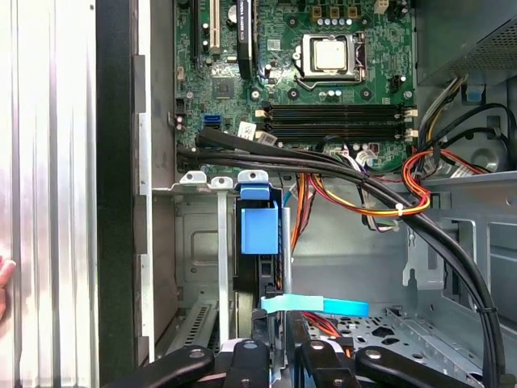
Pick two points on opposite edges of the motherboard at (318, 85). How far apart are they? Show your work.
Physical size ≈ 24.6 cm
Edge pixels: (175, 85), (413, 85)
Apparent size = 413 - 175 = 238 px
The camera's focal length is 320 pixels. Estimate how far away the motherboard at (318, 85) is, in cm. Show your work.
Distance from the camera = focal length × physical size / apparent size = 320 × 24.6 / 238 = 33.1 cm
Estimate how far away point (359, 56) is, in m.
0.326
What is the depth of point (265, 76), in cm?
32.5
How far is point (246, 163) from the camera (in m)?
0.255
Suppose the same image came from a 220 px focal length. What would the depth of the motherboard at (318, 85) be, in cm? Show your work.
Distance from the camera = focal length × physical size / apparent size = 220 × 24.6 / 238 = 22.7 cm
